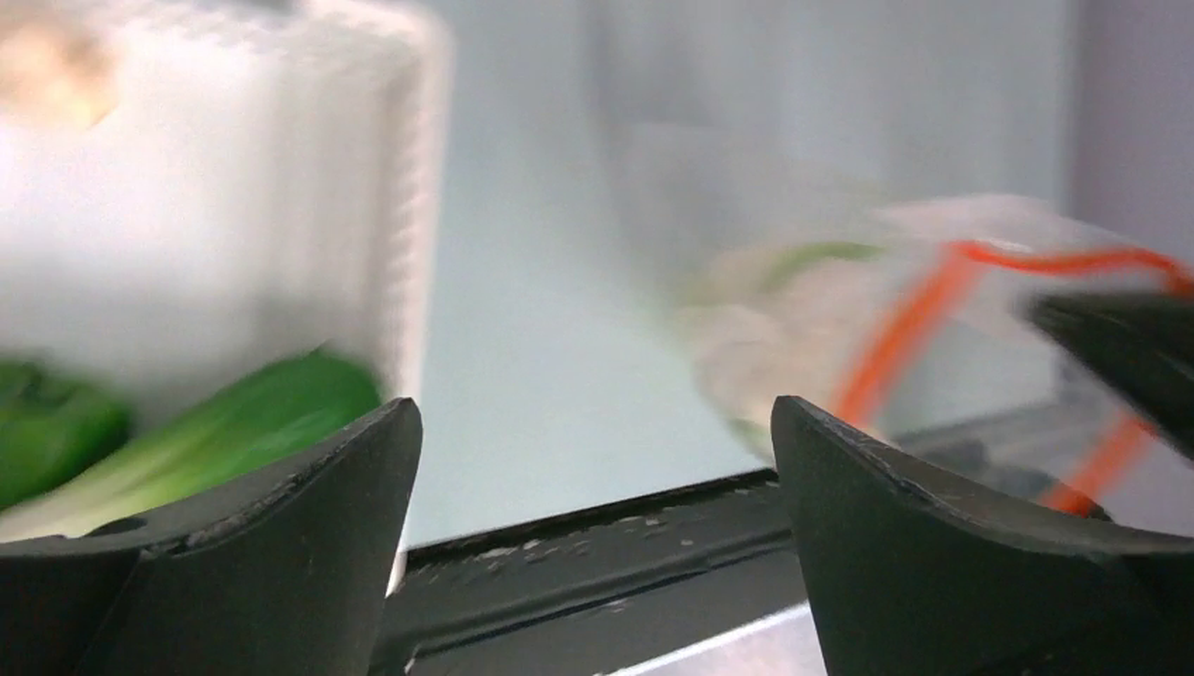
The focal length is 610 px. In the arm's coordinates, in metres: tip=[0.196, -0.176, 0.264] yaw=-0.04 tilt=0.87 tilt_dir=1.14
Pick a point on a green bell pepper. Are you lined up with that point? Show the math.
Green bell pepper: pixel (64, 418)
Where the gripper would land, going straight down: (434, 338)
Error right in the image ≈ -0.169 m
Error up in the image ≈ -0.024 m
Image right, in the arm's axes = (cos(yaw), sin(yaw)) = (cos(-0.04), sin(-0.04)) = (0.999, -0.040)
Image up, in the arm's axes = (-sin(yaw), cos(yaw)) = (0.040, 0.999)
Move = error right · image right + error up · image up = -0.169 · (0.999, -0.040) + (-0.024) · (0.040, 0.999) = (-0.170, -0.017) m
Target = tip + move = (0.196, -0.176) + (-0.170, -0.017) = (0.026, -0.193) m
Length of the move = √((-0.170)² + (-0.017)²) = 0.171 m
Lined up (within 0.02 m)? 0.171 ≥ 0.02, so no
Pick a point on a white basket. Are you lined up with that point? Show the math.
White basket: pixel (217, 226)
Where the gripper would land, going straight down: (434, 338)
Error right in the image ≈ -0.116 m
Error up in the image ≈ 0.067 m
Image right, in the arm's axes = (cos(yaw), sin(yaw)) = (cos(-0.04), sin(-0.04)) = (0.999, -0.040)
Image up, in the arm's axes = (-sin(yaw), cos(yaw)) = (0.040, 0.999)
Move = error right · image right + error up · image up = -0.116 · (0.999, -0.040) + 0.067 · (0.040, 0.999) = (-0.113, 0.072) m
Target = tip + move = (0.196, -0.176) + (-0.113, 0.072) = (0.083, -0.104) m
Length of the move = √((-0.113)² + 0.072²) = 0.134 m
Lined up (within 0.02 m)? 0.134 ≥ 0.02, so no
